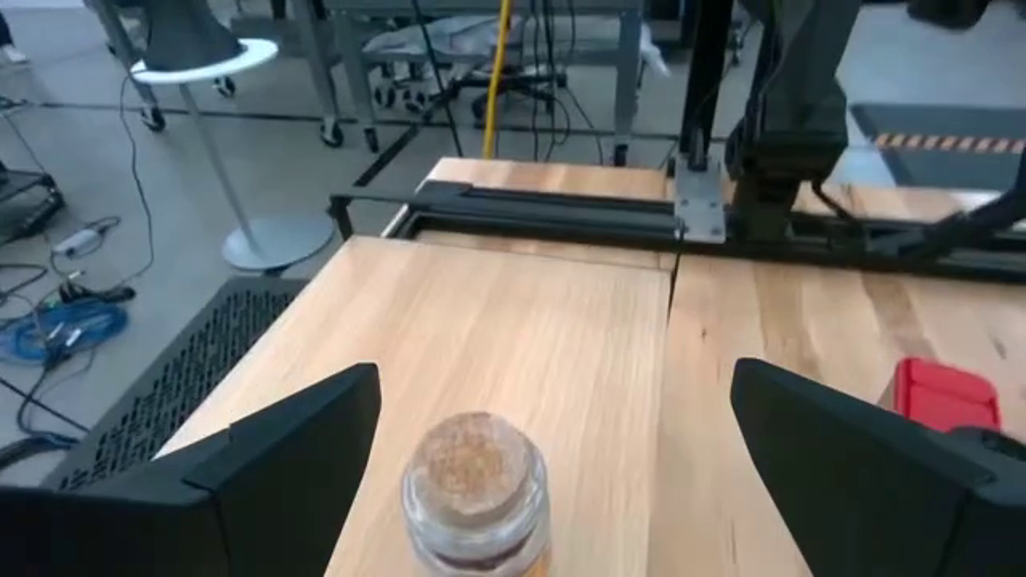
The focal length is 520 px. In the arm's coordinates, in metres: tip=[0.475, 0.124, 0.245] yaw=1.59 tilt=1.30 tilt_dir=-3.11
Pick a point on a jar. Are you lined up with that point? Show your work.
Jar: at (473, 491)
Where the gripper would land if lowered vertically: below the picture
Offset right in the picture ≈ -0.023 m
Offset up in the picture ≈ -0.004 m
Picture right, in the arm's axes = (cos(yaw), sin(yaw)) = (cos(1.59), sin(1.59)) = (-0.019, 1.000)
Picture up, in the arm's axes = (-sin(yaw), cos(yaw)) = (-1.000, -0.019)
Move = offset right · picture right + offset up · picture up = -0.023 · (-0.019, 1.000) + (-0.004) · (-1.000, -0.019) = (0.004, -0.023) m
New position = tip + move = (0.475, 0.124) + (0.004, -0.023) = (0.479, 0.101) m
Distance to move = √(0.004² + (-0.023)²) = 0.023 m
Lined up (within 0.02 m)? 0.023 ≥ 0.02, so no
